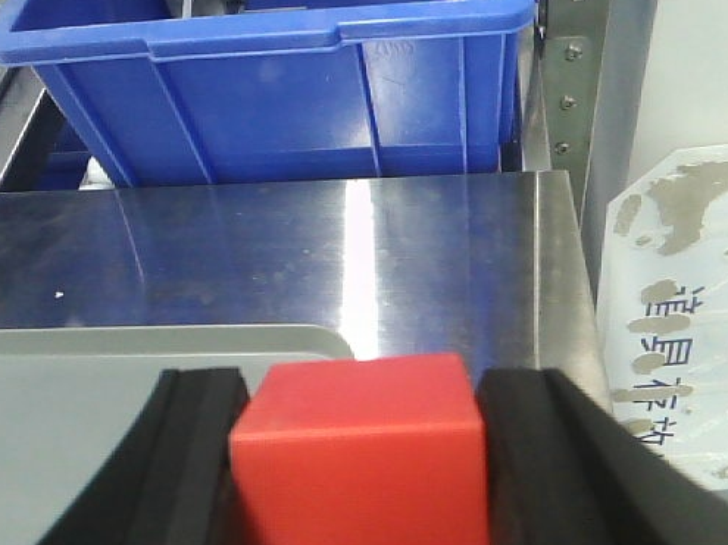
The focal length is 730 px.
Query: closer to camera: the grey tray near (x=65, y=409) or the red block near (x=361, y=475)?
Result: the red block
Query: What distance is pixel (x=340, y=107) from the camera at? In inches, please.
Result: roughly 20.0 in
Query: what depth is pixel (x=700, y=454) at
In inches, please.
Result: roughly 45.9 in
Query: How far from the red block near (x=361, y=475) is the white printed sheet near (x=718, y=306)? In inches, please.
Result: roughly 36.5 in
Query: I want to know how far pixel (x=31, y=259) is from the camera. In inches, please.
Result: roughly 21.0 in
